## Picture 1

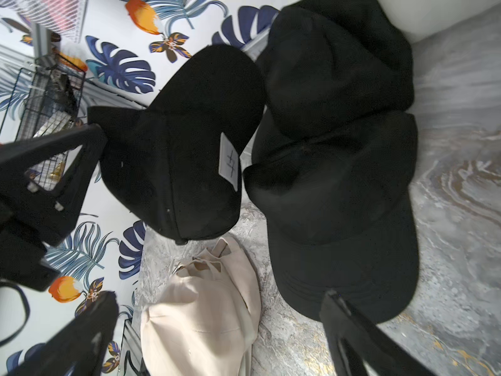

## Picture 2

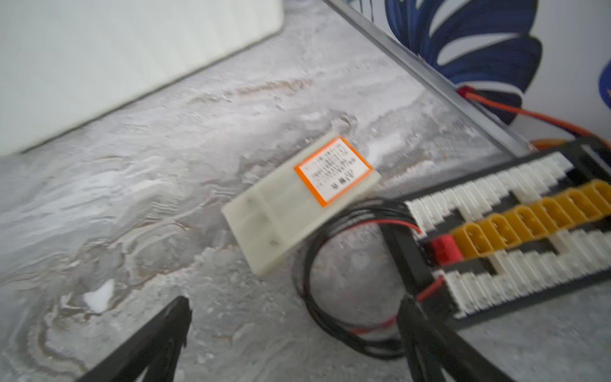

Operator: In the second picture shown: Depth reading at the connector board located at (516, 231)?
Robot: about 0.117 metres
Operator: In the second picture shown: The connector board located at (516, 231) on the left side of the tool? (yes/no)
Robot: no
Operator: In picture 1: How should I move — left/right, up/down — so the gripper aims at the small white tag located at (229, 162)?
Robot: right: 0.007 metres, up: 0.005 metres
